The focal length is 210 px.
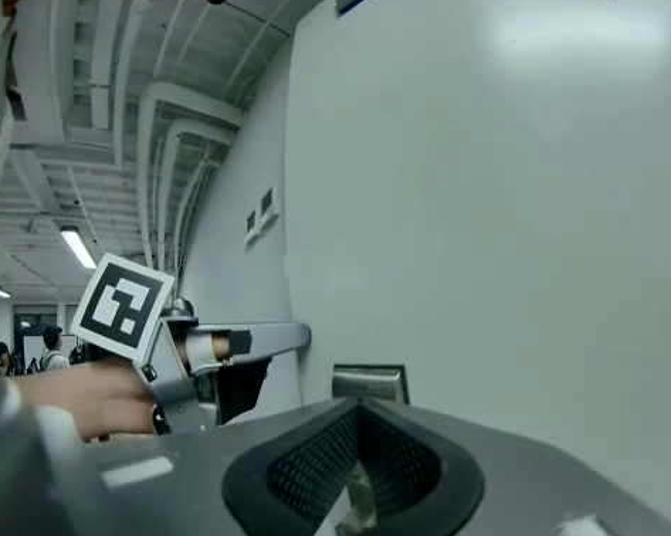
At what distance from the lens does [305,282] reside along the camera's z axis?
23.4cm

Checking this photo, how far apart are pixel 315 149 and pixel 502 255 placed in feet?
0.781

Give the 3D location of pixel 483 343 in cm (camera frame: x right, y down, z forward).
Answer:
(9.2, 4.6, 11.0)

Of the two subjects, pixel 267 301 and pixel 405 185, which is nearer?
pixel 405 185

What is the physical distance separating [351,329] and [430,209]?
11.9 centimetres

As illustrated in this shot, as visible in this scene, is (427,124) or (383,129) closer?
(427,124)

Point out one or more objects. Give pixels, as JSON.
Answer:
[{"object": "small pale metal key", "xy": [353, 504]}]

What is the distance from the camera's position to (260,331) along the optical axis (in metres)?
0.181

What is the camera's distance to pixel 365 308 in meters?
0.176

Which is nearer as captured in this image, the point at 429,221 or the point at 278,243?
the point at 429,221

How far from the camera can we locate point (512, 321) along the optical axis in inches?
3.92

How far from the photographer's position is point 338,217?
21.1 cm

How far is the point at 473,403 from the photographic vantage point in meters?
0.106

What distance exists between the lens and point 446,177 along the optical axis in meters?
0.140

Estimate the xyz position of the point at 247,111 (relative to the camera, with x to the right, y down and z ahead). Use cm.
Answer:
(-44.7, -78.5, 94.2)

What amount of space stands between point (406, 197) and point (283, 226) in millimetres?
345

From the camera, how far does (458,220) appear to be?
13.1 cm

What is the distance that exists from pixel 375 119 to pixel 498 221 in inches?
6.21
